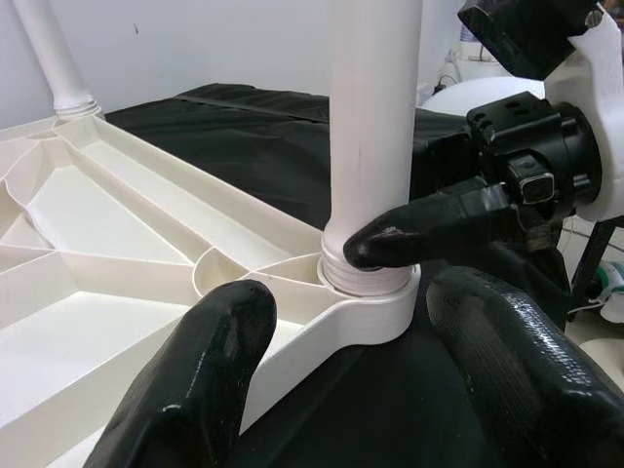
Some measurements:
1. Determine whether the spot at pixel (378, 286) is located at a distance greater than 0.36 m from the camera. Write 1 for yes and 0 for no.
0
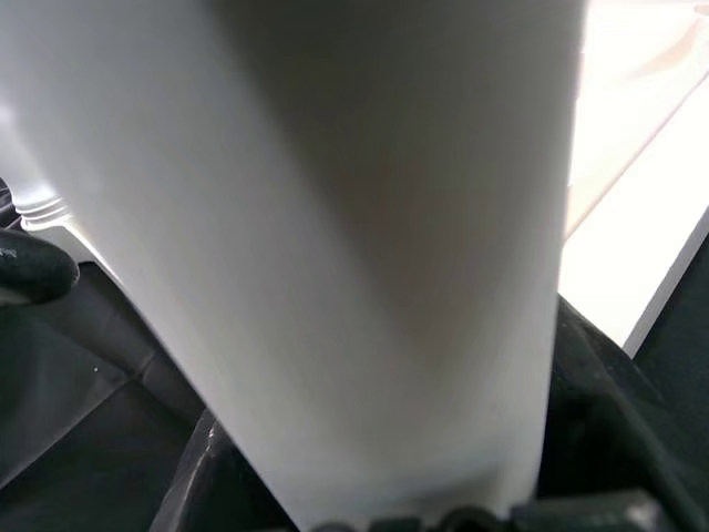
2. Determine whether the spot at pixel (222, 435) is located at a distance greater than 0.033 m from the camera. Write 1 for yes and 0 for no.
1
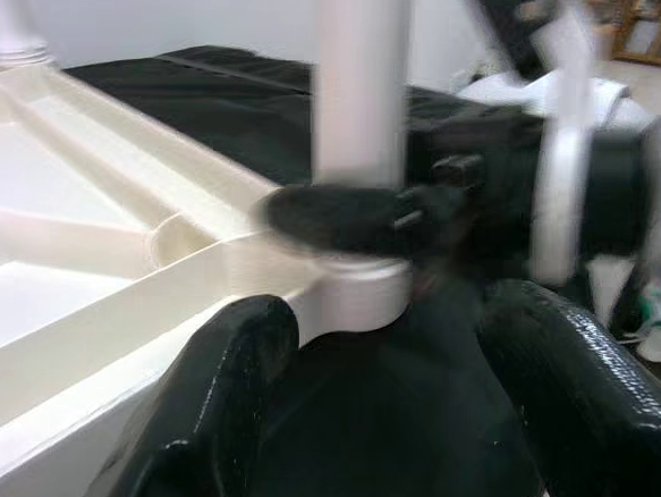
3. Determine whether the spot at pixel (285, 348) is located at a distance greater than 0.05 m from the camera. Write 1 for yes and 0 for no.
1
